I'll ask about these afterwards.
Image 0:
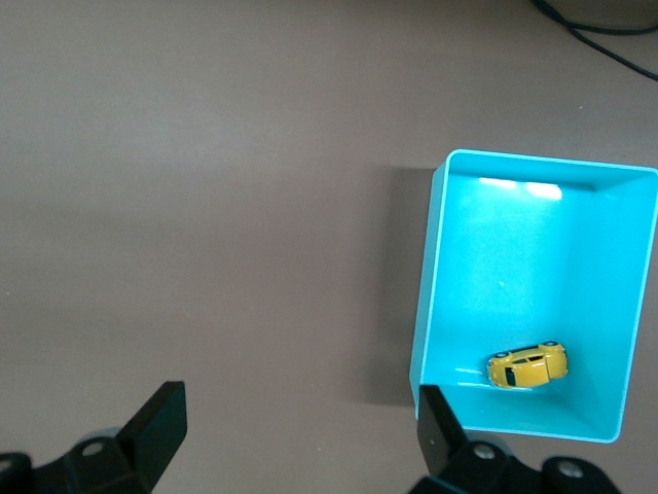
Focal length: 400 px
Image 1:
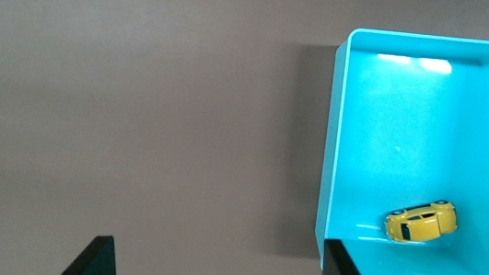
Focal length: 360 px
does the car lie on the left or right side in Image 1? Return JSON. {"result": "right"}
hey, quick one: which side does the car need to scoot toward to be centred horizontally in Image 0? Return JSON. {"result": "left"}
